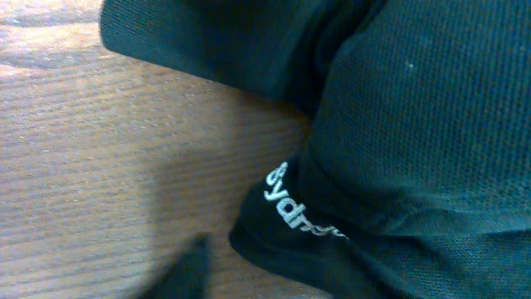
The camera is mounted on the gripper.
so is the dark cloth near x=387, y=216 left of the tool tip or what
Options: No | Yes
No
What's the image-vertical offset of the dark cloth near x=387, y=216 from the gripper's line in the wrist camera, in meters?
up: 0.019 metres
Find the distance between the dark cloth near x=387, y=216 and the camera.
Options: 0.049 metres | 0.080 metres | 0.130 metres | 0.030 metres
0.080 metres
